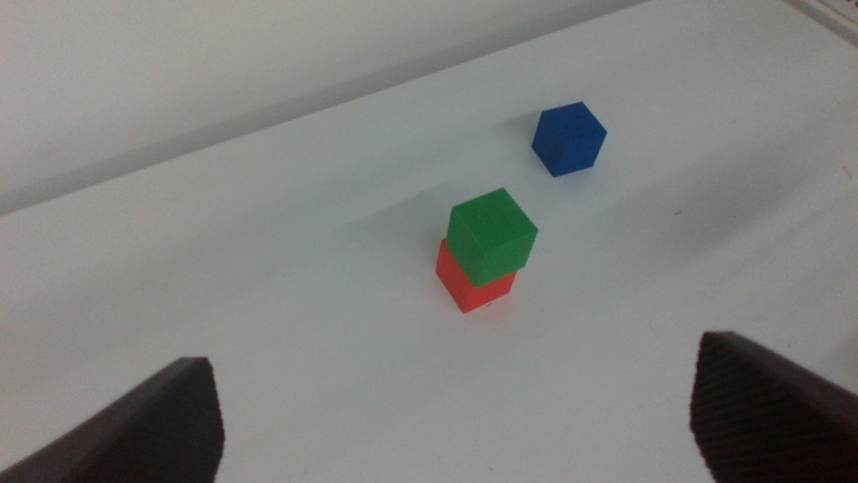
> Based on the photo, is the blue cube at (x=570, y=132) too wide to grip with fingers that open to 6 centimetres?
A: Yes
B: No
A: Yes
> In this gripper camera view, is the green cube at (x=489, y=230) too wide to fit between fingers that open to 4 centimetres?
A: No
B: Yes
B: Yes
> If the robot picked up the green cube at (x=489, y=230), which way would it have to carry it in the image to reach the blue cube at (x=570, y=132), down or up?
A: up
B: down
A: up
